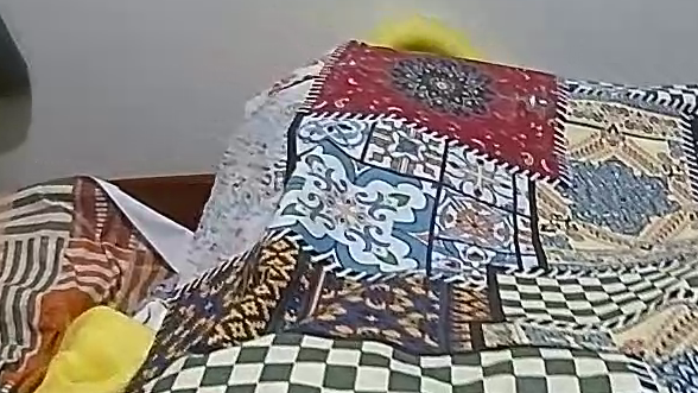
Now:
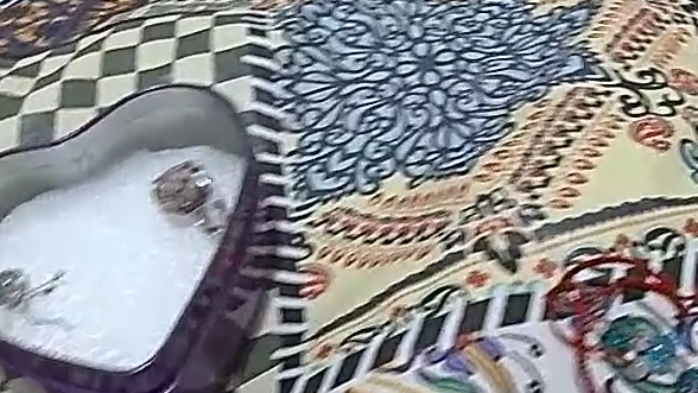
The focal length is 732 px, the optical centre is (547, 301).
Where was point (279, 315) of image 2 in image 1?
out of view
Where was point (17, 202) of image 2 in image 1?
out of view
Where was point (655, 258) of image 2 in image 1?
out of view
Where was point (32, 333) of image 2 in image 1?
out of view
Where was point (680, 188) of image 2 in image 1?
out of view
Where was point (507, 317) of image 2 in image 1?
out of view
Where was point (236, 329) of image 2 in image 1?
out of view
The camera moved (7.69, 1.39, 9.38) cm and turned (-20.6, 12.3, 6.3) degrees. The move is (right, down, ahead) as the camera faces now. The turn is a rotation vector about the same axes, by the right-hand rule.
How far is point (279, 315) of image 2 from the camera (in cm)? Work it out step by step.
Same point in image 1: out of view, so can't triangulate
Depth ~ 18.8 cm
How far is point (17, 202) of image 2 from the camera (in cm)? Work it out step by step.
Same point in image 1: out of view, so can't triangulate
Depth ~ 17.3 cm
